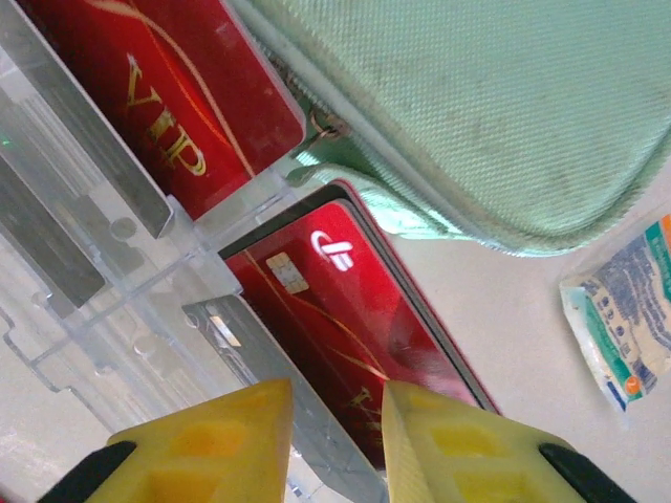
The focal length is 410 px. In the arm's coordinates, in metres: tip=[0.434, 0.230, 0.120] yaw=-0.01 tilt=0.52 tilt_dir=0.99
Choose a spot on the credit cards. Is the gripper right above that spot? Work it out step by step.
Credit cards: at (346, 305)
Going straight down, the gripper lands at: (328, 384)
Error right in the image ≈ 0.001 m
Error up in the image ≈ 0.022 m
Image right, in the arm's axes = (cos(yaw), sin(yaw)) = (cos(-0.01), sin(-0.01)) = (1.000, -0.010)
Image up, in the arm's axes = (-sin(yaw), cos(yaw)) = (0.010, 1.000)
Move = error right × image right + error up × image up = 0.001 × (1.000, -0.010) + 0.022 × (0.010, 1.000) = (0.001, 0.022) m
Goal = tip + move = (0.434, 0.230) + (0.001, 0.022) = (0.435, 0.252) m
Distance to move = √(0.001² + 0.022²) = 0.022 m
Lined up (within 0.02 m)? 0.022 ≥ 0.02, so no
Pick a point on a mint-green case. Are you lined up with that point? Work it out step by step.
Mint-green case: at (472, 105)
Going straight down, the gripper lands at: (328, 384)
Error right in the image ≈ 0.041 m
Error up in the image ≈ 0.073 m
Image right, in the arm's axes = (cos(yaw), sin(yaw)) = (cos(-0.01), sin(-0.01)) = (1.000, -0.010)
Image up, in the arm's axes = (-sin(yaw), cos(yaw)) = (0.010, 1.000)
Move = error right × image right + error up × image up = 0.041 × (1.000, -0.010) + 0.073 × (0.010, 1.000) = (0.042, 0.073) m
Goal = tip + move = (0.434, 0.230) + (0.042, 0.073) = (0.476, 0.303) m
Distance to move = √(0.042² + 0.073²) = 0.084 m
Lined up (within 0.02 m)? 0.084 ≥ 0.02, so no
